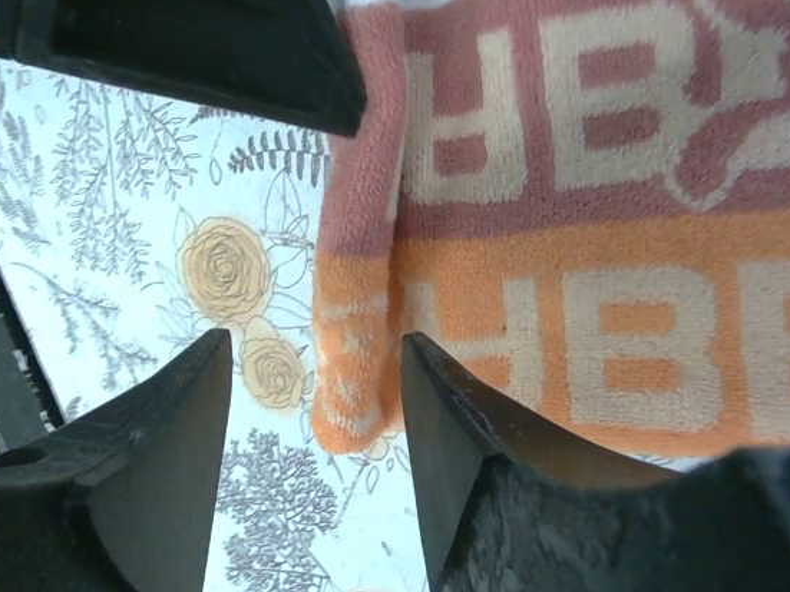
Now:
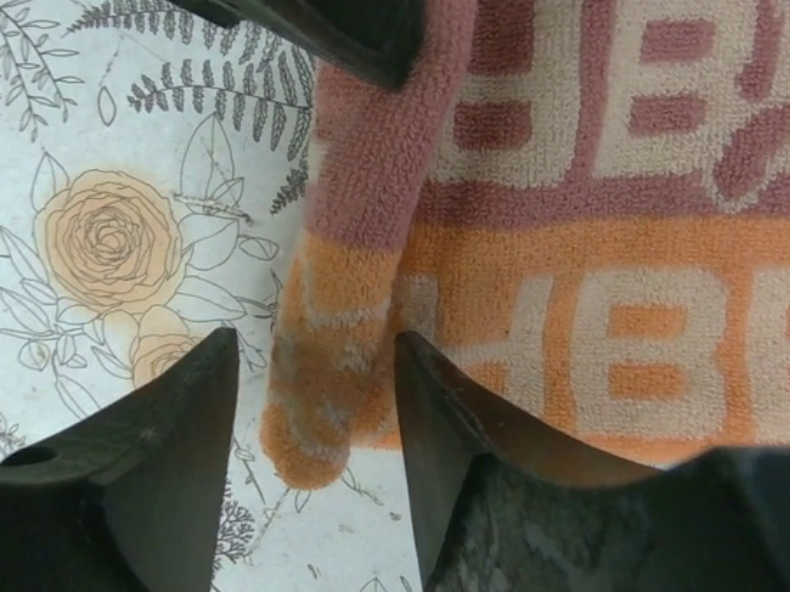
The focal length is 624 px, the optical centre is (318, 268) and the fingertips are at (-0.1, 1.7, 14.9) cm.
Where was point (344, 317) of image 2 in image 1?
[339, 311]
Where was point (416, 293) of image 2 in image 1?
[419, 296]
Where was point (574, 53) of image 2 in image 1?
[510, 89]
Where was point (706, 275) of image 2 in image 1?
[687, 272]
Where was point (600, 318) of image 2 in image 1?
[589, 316]
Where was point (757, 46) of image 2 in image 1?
[698, 57]
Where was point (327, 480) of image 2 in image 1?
[351, 448]
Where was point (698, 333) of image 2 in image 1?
[690, 328]
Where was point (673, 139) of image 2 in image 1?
[630, 149]
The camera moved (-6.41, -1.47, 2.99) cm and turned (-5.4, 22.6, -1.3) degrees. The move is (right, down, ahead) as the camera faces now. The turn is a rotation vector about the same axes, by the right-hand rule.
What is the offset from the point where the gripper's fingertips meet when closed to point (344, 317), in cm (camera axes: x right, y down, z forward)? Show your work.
In image 1: (339, 311)
Lens distortion: small
Without the rotation = (339, 311) rotated by (5.4, -22.6, 1.3) degrees = (82, 250)
Shift in x = 82 - 344 = -262 px
Pixels from centre = 82 - 318 = -236 px
Depth = (focal length · move right - pixels from centre · move ahead) / shift = (624 · (-6.41) - (-236) · 2.99) / (-262) = (-3999.84 - (-705.64)) / (-262) = -3294.2 / (-262) = 12.6 cm
Right of the camera = (x - centre x) · depth / focal length = (344 - 318) · 12.6 / 624 = 0.5 cm
Down from the camera = (y - centre y) · depth / focal length = (317 - 268) · 12.6 / 624 = 1.0 cm
From the fingertips = (right, down, depth) - fingertips = (0.5, 1.0, 12.6) - (-0.1, 1.7, 14.9) = (0.6, -0.7, -2.3) cm
Would closing now pinch that exact spot? no
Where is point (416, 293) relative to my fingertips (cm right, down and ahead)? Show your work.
In image 1: (419, 296)
Lens distortion: small
Without the rotation = (419, 296) rotated by (5.4, -22.6, 1.3) degrees = (169, 236)
Shift in x = 169 - 416 = -247 px
Pixels from centre = 169 - 318 = -149 px
Depth = (focal length · move right - pixels from centre · move ahead) / shift = (624 · (-6.41) - (-149) · 2.99) / (-247) = (-3999.84 - (-445.51)) / (-247) = -3554.33 / (-247) = 14.4 cm
Right of the camera = (x - centre x) · depth / focal length = (416 - 318) · 14.4 / 624 = 2.3 cm
Down from the camera = (y - centre y) · depth / focal length = (293 - 268) · 14.4 / 624 = 0.6 cm
From the fingertips = (right, down, depth) - fingertips = (2.3, 0.6, 14.4) - (-0.1, 1.7, 14.9) = (2.4, -1.1, -0.5) cm
Would closing now pinch that exact spot? maybe
